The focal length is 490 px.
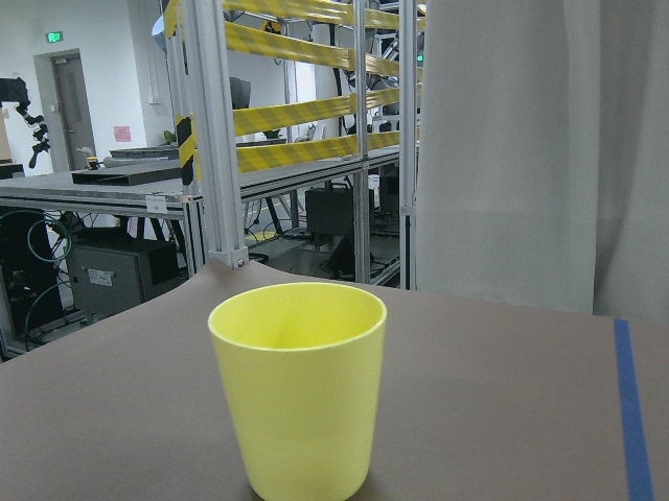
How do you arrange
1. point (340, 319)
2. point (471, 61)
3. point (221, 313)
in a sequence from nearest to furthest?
point (221, 313), point (340, 319), point (471, 61)

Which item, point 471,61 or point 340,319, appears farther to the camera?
point 471,61

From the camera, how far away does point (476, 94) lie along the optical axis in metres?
0.975

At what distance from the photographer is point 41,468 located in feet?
0.856

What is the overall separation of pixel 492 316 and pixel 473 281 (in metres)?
0.648

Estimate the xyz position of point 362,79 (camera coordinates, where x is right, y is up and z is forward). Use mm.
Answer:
(130, 816, 2290)

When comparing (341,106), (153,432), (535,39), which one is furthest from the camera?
(341,106)

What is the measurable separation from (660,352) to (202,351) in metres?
0.343

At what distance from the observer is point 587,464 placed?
0.243 metres

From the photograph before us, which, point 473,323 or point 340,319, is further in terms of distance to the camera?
point 473,323

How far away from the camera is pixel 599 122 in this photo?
83.1 centimetres

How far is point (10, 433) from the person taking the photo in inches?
11.52

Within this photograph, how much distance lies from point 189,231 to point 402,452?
1.230m

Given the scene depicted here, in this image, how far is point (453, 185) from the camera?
1023mm

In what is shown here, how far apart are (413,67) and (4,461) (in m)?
0.965

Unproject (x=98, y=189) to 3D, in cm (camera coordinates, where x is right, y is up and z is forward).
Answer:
(-78.8, 21.1, 162.2)

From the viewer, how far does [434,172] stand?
1026mm

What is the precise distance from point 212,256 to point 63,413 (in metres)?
0.265

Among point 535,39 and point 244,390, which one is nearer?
point 244,390

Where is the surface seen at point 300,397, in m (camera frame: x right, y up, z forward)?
(-0.013, -0.058, 0.193)

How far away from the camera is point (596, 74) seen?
2.654 ft

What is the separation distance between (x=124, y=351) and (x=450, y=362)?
0.840 feet

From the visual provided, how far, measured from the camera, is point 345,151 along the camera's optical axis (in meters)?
2.305
